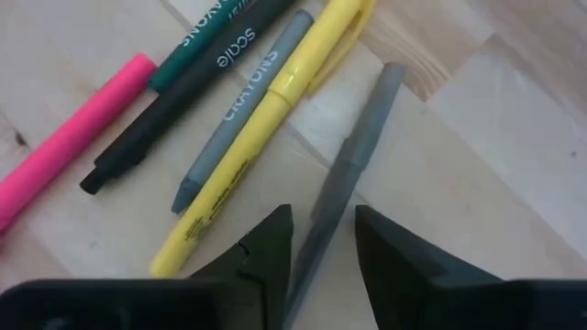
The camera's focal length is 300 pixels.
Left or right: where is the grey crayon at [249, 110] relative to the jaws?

Left.

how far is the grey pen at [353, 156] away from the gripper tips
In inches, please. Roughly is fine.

1 inch.

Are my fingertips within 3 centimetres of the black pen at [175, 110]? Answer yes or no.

No.

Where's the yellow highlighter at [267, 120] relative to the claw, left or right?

Left.

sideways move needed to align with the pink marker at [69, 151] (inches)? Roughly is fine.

Left: 3 inches.

